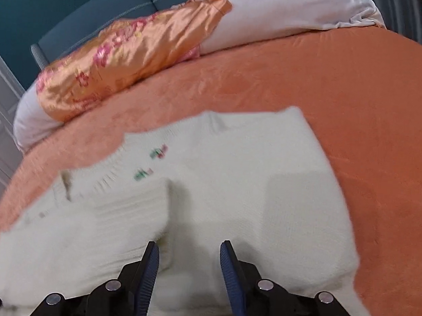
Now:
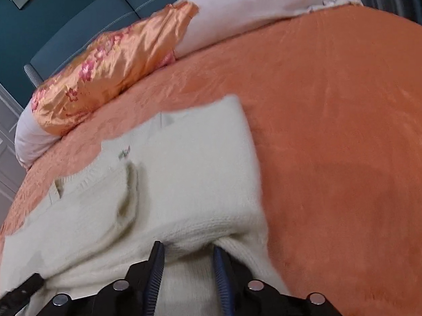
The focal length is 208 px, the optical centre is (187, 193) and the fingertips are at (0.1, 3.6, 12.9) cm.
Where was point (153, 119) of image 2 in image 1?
[199, 119]
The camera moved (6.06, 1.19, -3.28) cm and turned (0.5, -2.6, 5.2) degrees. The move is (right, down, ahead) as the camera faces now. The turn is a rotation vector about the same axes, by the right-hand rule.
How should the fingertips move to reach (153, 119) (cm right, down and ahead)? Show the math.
Match in image 1: (199, 119)
Lens distortion: small
Without the rotation = (199, 119) rotated by (-0.5, 2.6, -5.2) degrees = (202, 120)
Disparity in x = 202 − 153 = 49 px
Pixels from centre = 202 − 187 = 15 px
Depth = (focal length × move right − pixels from centre × move ahead) ÷ disparity = (208 × 6.06 − 15 × (-3.28)) ÷ 49 = (1260.48 − (-49.2)) ÷ 49 = 1309.68 ÷ 49 = 26.7 cm
Right of the camera ≈ -4.7 cm
Down from the camera ≈ -10.0 cm
Offset = (right, down, depth) − fingertips = (-4.7, -10.0, 26.7) − (0.1, 3.6, 12.9) = (-4.8, -13.6, 13.8) cm
Is that point where the fingertips would close? no
